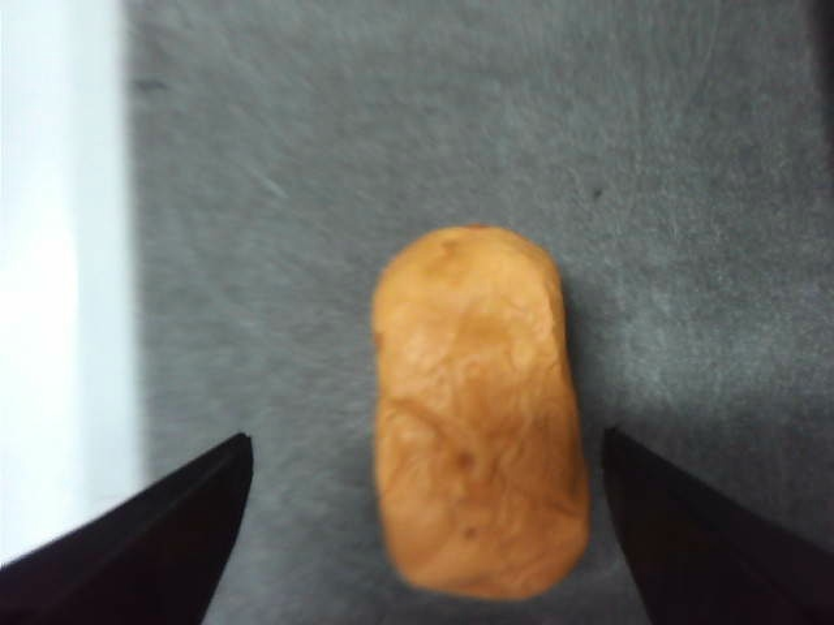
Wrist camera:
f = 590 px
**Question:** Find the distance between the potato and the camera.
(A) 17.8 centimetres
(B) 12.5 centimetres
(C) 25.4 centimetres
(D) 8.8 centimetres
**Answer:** (B) 12.5 centimetres

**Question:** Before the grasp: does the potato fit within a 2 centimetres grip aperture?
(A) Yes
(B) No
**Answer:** (B) No

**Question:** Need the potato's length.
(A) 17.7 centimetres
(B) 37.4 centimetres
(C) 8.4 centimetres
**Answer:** (C) 8.4 centimetres

